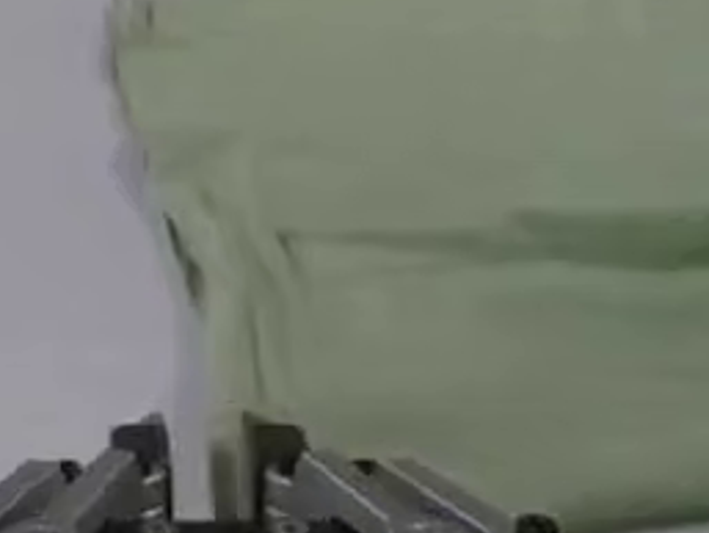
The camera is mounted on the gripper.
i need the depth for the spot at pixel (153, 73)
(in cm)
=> Around 42.7 centimetres.
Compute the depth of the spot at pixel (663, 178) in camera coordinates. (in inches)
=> Around 14.4 inches.
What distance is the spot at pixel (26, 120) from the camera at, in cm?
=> Around 40.5 centimetres.
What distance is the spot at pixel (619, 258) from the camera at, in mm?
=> Around 335 millimetres.
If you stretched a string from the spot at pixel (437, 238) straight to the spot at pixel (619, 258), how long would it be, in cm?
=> Around 6.0 centimetres.
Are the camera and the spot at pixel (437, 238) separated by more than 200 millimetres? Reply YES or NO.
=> YES.
